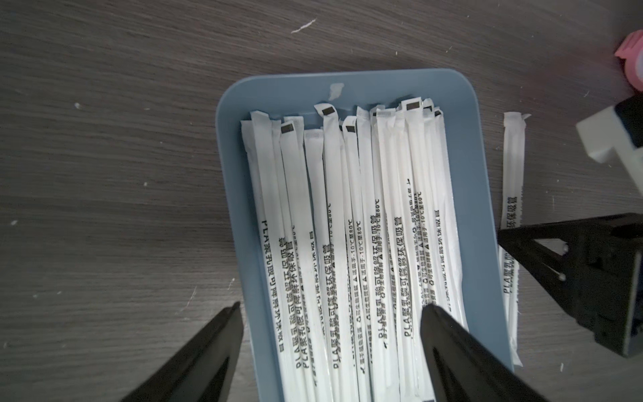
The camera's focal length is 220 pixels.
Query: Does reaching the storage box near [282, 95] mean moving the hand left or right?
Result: left
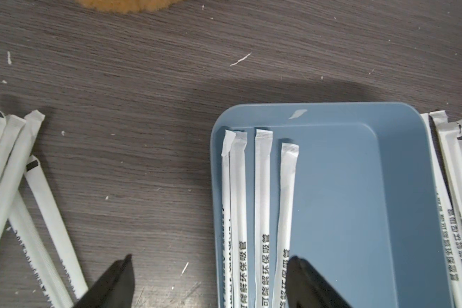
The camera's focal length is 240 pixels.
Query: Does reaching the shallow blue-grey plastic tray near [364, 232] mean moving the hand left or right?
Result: right
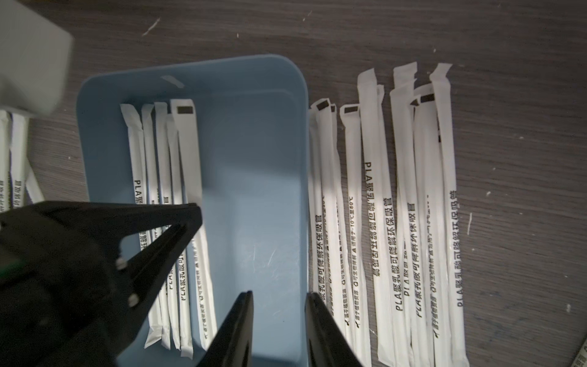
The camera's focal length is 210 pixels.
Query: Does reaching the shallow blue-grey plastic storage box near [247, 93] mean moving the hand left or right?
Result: left
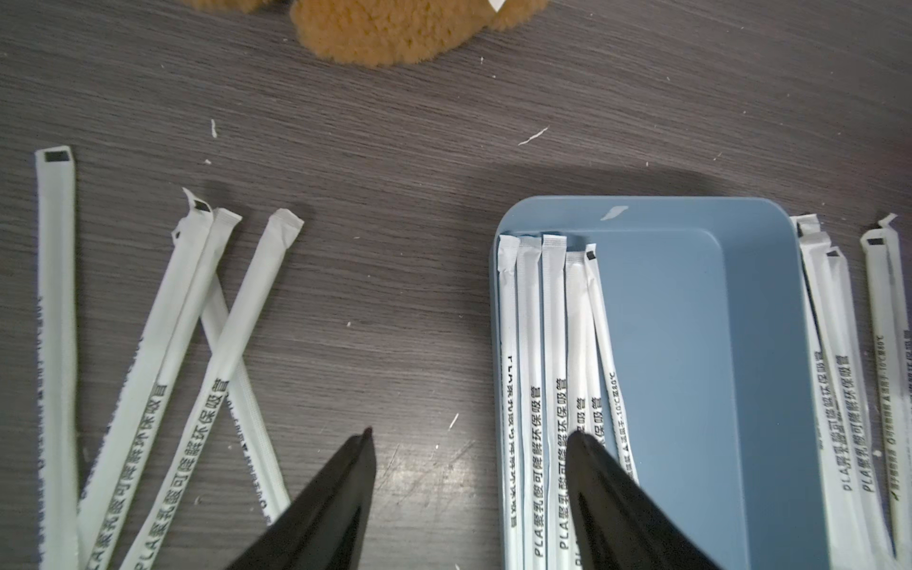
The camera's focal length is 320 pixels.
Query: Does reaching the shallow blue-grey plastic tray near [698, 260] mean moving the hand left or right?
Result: right
